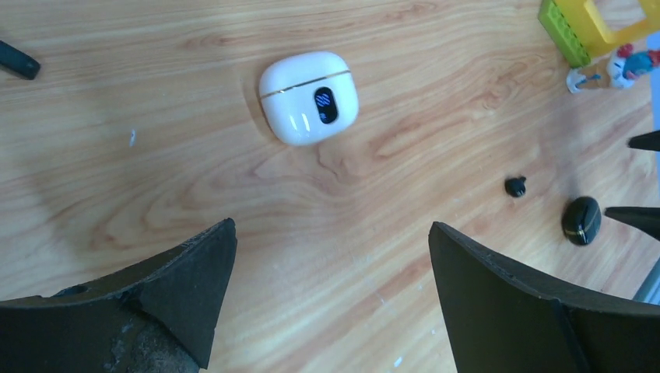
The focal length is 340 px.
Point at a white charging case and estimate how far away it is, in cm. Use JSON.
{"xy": [308, 92], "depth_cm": 16.8}
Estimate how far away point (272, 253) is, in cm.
18.6
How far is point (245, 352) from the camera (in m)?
0.179
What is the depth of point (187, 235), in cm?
16.2
